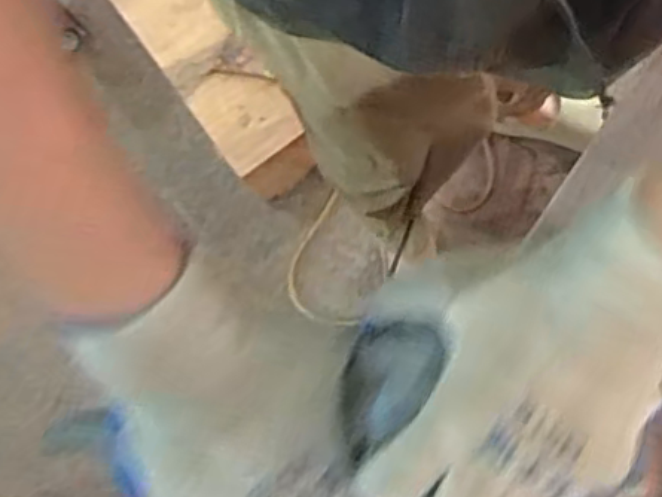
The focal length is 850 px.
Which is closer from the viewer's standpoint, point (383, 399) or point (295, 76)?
point (383, 399)

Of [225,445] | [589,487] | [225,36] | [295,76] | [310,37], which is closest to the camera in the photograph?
[589,487]

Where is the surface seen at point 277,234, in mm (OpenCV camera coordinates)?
(-77, -24, 1300)

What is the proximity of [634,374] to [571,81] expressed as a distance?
259mm

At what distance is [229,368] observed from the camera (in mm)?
327

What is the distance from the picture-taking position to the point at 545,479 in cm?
29.9

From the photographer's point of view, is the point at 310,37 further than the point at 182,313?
Yes

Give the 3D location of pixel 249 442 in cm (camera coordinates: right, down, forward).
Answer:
(-2.9, 7.2, 33.6)

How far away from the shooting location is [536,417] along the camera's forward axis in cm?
29.6

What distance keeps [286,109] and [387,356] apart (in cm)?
89.0

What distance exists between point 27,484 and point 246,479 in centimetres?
104.7

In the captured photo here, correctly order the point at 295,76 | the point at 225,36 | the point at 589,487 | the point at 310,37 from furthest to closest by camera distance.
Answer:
the point at 225,36 > the point at 295,76 > the point at 310,37 > the point at 589,487

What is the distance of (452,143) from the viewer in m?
0.87

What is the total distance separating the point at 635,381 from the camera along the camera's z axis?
0.981 feet

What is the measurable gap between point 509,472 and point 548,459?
1.4 cm

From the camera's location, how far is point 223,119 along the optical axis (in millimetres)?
1213

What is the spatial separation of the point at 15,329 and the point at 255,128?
50.4 centimetres

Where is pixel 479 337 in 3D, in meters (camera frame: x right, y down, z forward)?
(0.055, 0.032, 0.311)

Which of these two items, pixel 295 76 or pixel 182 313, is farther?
pixel 295 76

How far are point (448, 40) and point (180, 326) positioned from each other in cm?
22.0

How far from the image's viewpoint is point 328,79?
55.7 cm

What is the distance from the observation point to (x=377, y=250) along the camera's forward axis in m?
1.25

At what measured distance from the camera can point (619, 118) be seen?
1.591 ft
